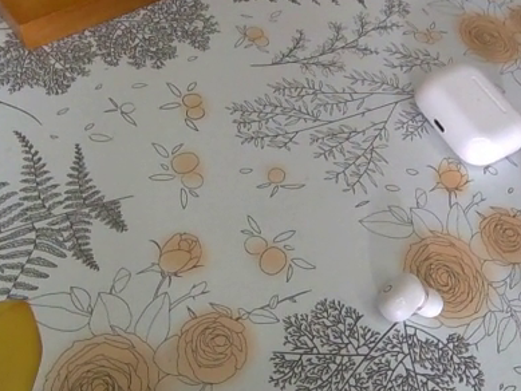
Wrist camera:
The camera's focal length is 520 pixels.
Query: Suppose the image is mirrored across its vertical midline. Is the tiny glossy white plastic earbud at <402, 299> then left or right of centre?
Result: Left.
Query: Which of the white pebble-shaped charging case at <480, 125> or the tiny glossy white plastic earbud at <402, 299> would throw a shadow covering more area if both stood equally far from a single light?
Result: The white pebble-shaped charging case.
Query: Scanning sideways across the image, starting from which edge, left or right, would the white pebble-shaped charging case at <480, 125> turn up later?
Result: Left.
